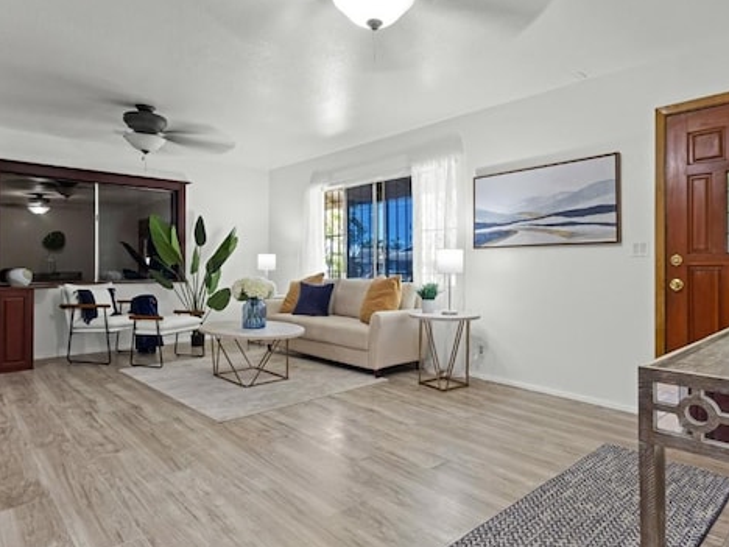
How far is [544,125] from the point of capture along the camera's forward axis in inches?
152

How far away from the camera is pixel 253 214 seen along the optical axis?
23.8ft

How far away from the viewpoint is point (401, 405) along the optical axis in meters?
3.63

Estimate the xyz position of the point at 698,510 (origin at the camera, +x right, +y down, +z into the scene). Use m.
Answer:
(1.43, 1.01, 1.98)

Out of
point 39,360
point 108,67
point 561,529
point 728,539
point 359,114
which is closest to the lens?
point 728,539

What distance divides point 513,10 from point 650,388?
7.57 feet

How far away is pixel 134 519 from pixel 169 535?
22 cm

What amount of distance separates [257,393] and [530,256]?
2515 mm

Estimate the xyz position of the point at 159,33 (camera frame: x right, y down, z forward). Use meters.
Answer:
(-1.23, -1.46, 2.97)

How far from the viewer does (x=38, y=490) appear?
2.38 meters

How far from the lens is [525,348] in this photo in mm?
3999

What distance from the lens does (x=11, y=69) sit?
3570 mm

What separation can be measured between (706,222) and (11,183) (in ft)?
21.3

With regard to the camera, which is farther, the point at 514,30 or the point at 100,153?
the point at 100,153

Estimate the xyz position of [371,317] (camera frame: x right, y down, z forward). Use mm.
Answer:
(81, 409, 4575)

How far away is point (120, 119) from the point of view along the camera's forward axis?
4.78 meters

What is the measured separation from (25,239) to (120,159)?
1.36 metres

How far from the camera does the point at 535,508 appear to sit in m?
2.06

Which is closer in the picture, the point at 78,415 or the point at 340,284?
the point at 78,415

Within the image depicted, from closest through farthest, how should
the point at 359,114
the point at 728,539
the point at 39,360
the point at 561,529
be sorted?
the point at 728,539
the point at 561,529
the point at 359,114
the point at 39,360

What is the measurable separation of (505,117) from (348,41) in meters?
1.77

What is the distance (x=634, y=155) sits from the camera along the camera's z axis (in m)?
3.30

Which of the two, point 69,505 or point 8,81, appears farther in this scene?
point 8,81
